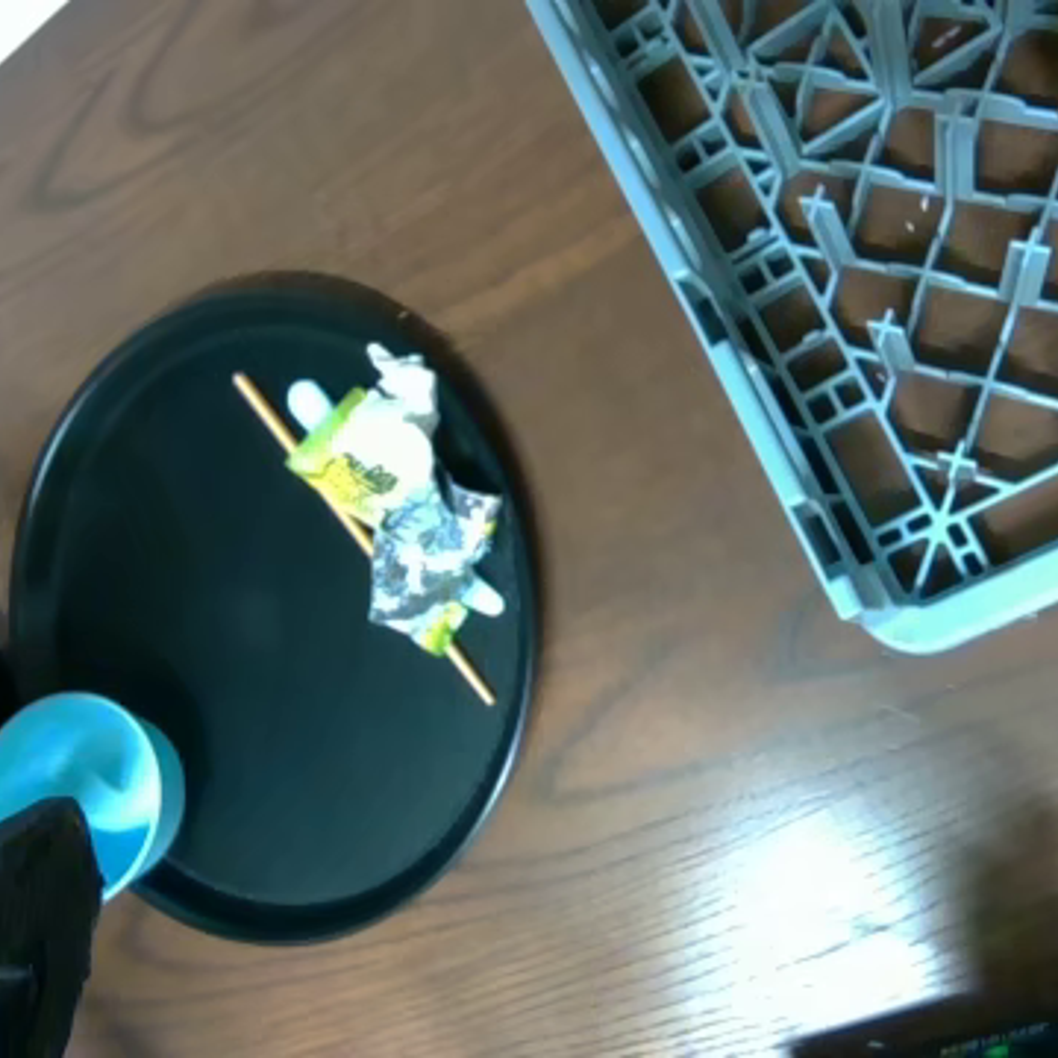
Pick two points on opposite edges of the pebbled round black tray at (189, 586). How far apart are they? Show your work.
Real size ≈ 35.6 cm
Edge pixels: (126, 341), (437, 874)
Apparent size = sqrt((437 - 126)^2 + (874 - 341)^2) = 617 px
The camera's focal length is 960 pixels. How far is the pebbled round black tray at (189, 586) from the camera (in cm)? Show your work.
Distance = focal length * real size / apparent size = 960 * 35.6 / 617 = 55.4 cm
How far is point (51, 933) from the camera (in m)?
0.086
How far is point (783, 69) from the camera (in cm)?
42.1
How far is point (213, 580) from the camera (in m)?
0.559
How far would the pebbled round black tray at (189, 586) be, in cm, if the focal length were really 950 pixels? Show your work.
Distance = focal length * real size / apparent size = 950 * 35.6 / 617 = 54.8 cm
